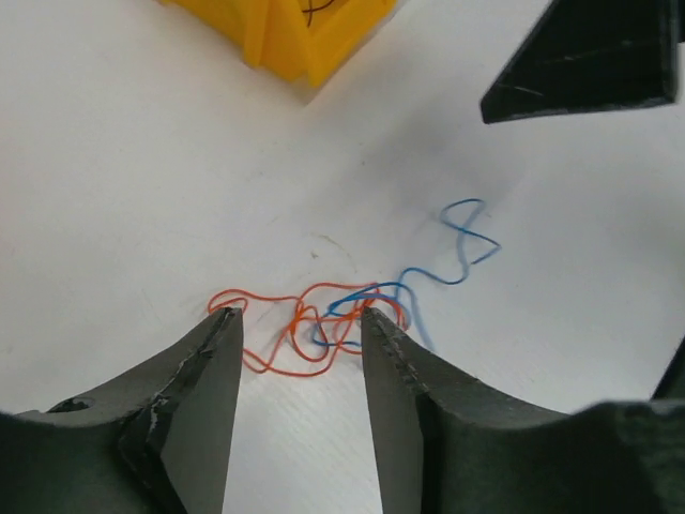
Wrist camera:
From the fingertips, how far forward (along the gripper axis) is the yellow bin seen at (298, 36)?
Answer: 9.5 inches
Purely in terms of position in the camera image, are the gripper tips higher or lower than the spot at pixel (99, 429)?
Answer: higher
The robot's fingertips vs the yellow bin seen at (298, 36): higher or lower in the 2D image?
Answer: lower
